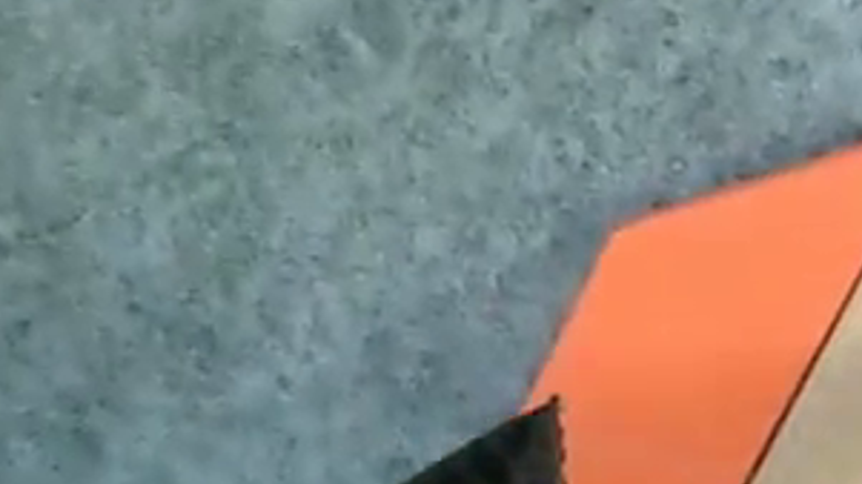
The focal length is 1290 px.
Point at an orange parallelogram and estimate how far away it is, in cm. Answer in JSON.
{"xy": [705, 310], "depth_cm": 13.9}
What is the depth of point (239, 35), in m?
0.150
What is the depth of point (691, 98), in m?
0.142
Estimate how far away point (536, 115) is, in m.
0.146
